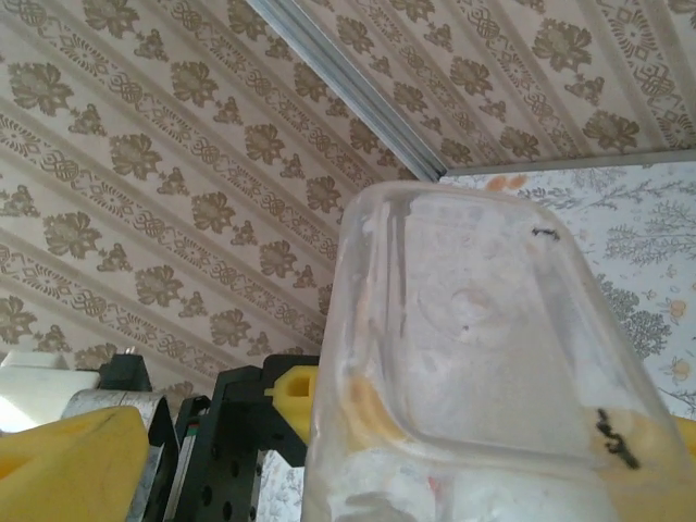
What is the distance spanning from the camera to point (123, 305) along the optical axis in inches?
24.81

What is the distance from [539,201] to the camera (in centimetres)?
58.3

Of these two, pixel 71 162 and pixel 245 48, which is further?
pixel 245 48

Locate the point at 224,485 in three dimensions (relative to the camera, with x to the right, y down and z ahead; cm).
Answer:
(-4.8, 8.5, 15.9)

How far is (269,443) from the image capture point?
0.585 ft

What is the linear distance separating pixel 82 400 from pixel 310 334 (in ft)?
2.257

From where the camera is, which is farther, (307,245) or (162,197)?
(307,245)

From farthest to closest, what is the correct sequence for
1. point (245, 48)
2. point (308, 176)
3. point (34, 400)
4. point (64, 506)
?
1. point (308, 176)
2. point (245, 48)
3. point (34, 400)
4. point (64, 506)

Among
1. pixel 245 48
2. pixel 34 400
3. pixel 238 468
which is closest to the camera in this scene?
pixel 34 400

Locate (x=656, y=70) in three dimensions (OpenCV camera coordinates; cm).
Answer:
(31.4, -19.6, 43.2)

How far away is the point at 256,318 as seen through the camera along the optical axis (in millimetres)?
734

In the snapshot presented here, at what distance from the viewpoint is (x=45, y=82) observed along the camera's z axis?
0.550 meters

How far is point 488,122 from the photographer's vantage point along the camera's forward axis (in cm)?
65.3

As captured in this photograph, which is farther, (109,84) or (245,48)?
(245,48)

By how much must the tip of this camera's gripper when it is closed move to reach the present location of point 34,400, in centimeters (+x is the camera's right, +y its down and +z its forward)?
(-8.3, 0.0, 1.5)

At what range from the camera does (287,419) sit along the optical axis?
0.168 m

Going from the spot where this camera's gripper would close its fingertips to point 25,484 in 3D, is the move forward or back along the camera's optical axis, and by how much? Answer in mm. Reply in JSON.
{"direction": "back", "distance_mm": 33}

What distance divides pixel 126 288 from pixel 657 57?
71.7 cm

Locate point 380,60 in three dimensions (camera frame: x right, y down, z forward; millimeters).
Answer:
(46, -319, 673)

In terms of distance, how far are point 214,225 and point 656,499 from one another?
67.4 centimetres

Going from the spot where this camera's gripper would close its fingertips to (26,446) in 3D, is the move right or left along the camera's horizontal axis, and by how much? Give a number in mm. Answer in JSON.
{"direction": "left", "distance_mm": 56}

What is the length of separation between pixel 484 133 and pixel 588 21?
0.261 metres

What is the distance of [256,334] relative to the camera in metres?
0.738

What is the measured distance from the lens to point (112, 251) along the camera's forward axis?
614mm

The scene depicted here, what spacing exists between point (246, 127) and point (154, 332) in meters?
0.354

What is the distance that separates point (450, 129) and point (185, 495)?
27.38 inches

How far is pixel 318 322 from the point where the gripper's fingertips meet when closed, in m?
0.706
